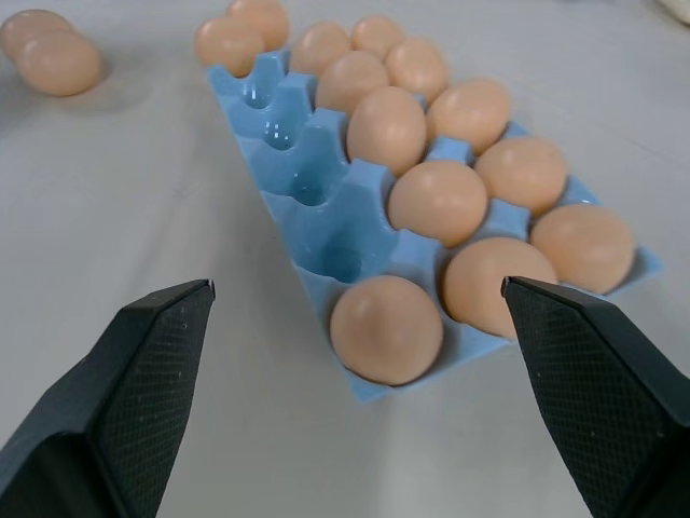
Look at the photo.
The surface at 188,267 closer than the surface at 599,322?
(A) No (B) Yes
(A)
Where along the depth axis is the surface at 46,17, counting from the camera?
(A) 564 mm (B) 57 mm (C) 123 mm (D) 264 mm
(D)
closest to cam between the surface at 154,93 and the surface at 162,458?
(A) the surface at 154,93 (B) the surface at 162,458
(B)
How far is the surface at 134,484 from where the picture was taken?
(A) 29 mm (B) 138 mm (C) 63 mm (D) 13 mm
(C)
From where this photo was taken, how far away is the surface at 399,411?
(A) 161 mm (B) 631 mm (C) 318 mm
(A)
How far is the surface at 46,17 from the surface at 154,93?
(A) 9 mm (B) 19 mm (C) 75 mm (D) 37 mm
(C)
